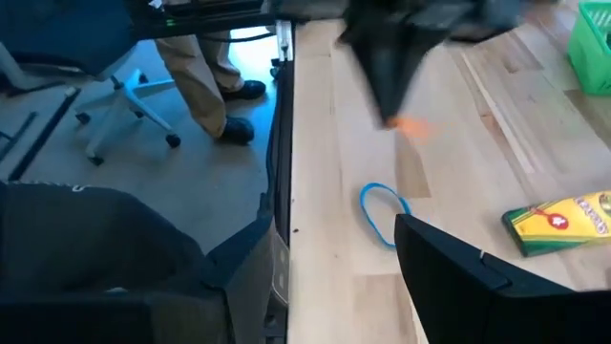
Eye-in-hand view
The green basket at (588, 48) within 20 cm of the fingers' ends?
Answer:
no
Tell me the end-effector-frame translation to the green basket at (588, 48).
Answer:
29.8 cm right, 6.4 cm up and 27.4 cm forward
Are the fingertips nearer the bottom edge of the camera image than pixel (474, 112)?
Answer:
yes
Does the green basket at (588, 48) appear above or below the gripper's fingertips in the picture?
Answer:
above
